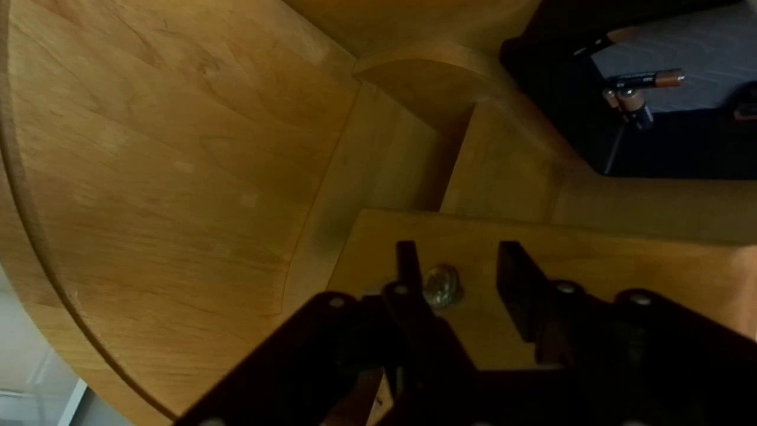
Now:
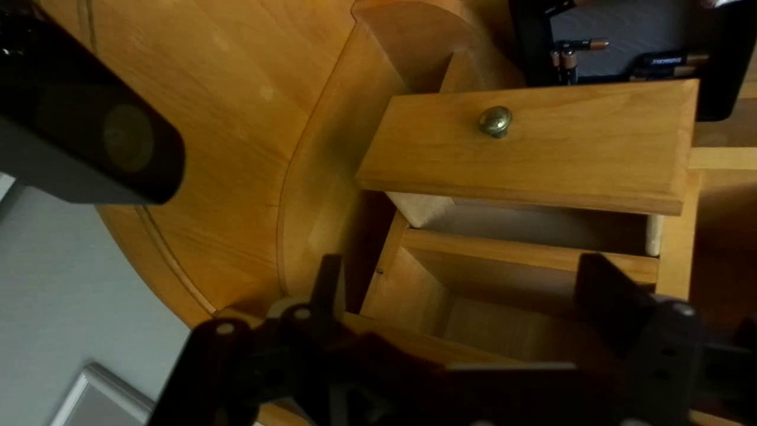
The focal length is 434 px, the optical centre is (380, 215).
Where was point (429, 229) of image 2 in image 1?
hidden
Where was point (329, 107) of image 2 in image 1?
[333, 192]
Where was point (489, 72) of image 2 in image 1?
[526, 120]
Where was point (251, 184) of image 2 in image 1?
[243, 301]
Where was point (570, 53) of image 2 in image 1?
[630, 92]
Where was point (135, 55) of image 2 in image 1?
[83, 212]
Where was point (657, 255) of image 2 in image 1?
out of view
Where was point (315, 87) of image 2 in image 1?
[313, 174]
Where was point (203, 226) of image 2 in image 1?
[190, 359]
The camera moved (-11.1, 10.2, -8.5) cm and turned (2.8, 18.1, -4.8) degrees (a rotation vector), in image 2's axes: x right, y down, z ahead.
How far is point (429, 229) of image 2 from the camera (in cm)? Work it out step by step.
Match in image 1: hidden, so can't triangulate
Depth by eye ≈ 37.9 cm
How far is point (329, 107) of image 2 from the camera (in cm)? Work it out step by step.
Match in image 1: (333, 192)
Lens distortion: small
With the camera's turn undone = (333, 192) rotated by (-2.8, -18.1, 4.8) degrees = (186, 202)
Disparity in x = 186 - 329 = -143 px
Pixels from centre = 186 - 380 = -194 px
Depth = (focal length × move right - pixels from centre × move ahead) / disparity = (434 × (-11.1) - (-194) × (-8.5)) / (-143) = (-4817.4 - 1649) / (-143) = -6466.4 / (-143) = 45.2 cm
